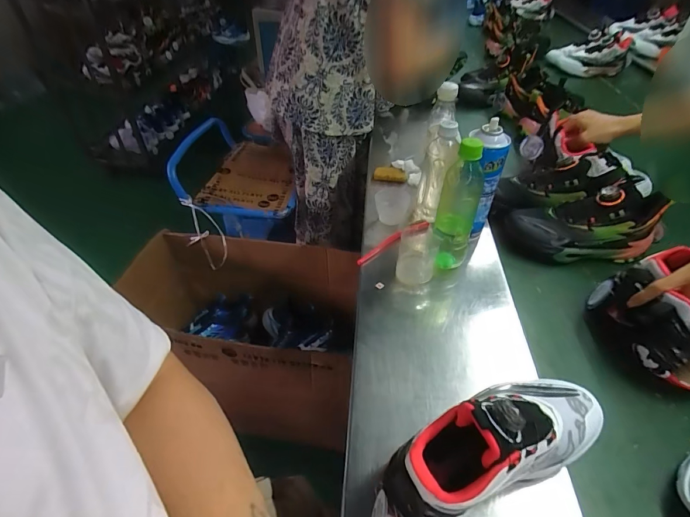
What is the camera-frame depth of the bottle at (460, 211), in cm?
57.7
